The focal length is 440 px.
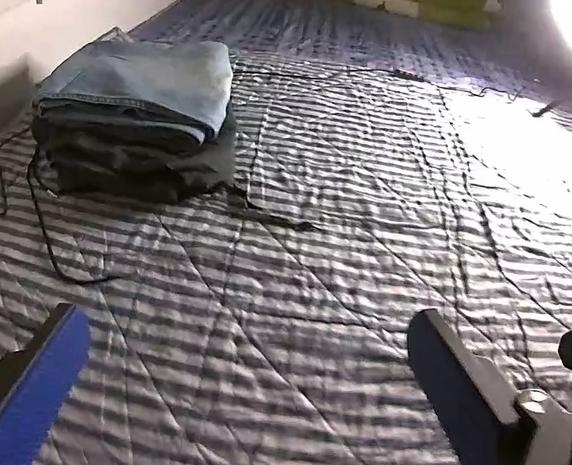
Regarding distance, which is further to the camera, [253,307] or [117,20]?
[117,20]

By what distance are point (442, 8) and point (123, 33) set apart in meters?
1.237

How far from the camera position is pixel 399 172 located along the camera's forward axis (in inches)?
29.16

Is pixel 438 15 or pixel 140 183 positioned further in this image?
pixel 438 15

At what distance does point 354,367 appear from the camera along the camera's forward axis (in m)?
0.463

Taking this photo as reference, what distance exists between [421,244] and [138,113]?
0.452 metres

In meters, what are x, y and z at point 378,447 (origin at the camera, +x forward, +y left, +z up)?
(0.397, -0.097, -0.220)

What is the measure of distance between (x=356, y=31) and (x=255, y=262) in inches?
42.05

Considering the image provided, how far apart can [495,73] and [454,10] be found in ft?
1.610

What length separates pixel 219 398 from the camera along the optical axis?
420mm

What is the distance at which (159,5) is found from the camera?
3.970 ft

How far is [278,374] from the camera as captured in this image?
450mm

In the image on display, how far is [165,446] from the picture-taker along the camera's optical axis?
0.372 meters

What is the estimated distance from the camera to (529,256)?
24.42 inches

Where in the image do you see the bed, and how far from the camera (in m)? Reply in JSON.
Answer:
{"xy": [316, 270], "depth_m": 0.561}

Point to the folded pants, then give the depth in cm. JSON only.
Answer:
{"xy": [136, 90], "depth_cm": 58.4}

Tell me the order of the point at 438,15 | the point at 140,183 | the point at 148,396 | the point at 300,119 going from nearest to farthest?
1. the point at 148,396
2. the point at 140,183
3. the point at 300,119
4. the point at 438,15

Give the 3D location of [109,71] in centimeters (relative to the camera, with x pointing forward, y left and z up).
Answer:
(60.1, 27.4, 24.7)

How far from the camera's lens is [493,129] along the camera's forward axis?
3.008 feet
